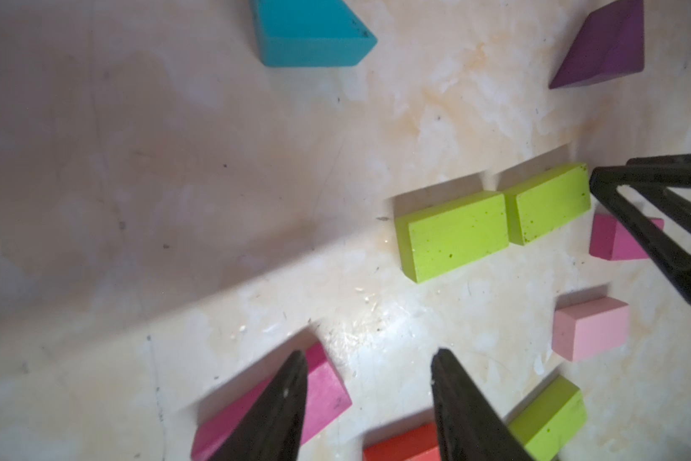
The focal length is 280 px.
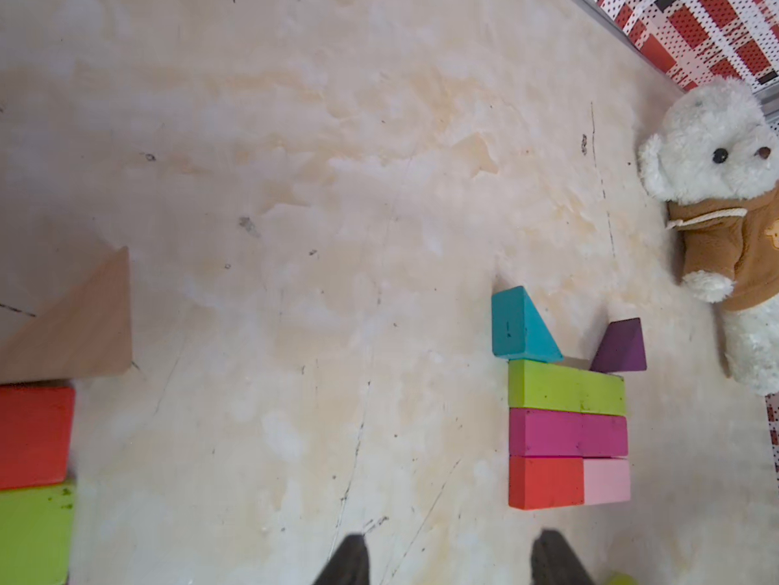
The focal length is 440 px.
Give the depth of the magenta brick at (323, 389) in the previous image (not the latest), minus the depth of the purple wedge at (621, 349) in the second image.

-22.7 cm

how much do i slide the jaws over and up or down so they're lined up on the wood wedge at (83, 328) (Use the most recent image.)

11.9 cm left; 1.8 cm up

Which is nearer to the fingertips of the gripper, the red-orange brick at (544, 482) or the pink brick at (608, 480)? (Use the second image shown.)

the red-orange brick

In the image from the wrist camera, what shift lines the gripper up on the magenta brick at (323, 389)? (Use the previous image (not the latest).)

2.0 cm left; 3.6 cm down

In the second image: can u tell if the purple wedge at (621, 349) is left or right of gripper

right

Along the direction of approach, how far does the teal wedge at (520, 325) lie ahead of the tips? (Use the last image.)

18.0 cm

